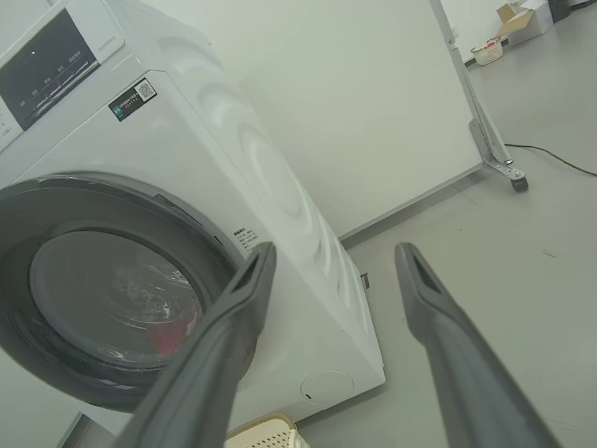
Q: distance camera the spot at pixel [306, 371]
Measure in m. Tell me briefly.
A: 0.552 meters or so.
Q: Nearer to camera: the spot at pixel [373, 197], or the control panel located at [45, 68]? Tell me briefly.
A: The control panel located at [45, 68].
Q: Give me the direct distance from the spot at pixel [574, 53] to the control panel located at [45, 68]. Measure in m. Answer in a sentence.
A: It comes to 2.122 meters.
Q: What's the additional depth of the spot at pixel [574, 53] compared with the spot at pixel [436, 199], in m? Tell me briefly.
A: Just about 0.339 meters.
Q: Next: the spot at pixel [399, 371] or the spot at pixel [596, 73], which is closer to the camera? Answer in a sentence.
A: The spot at pixel [399, 371] is closest.
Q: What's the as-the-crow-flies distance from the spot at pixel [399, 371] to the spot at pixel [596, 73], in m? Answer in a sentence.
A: I get 1.486 meters.
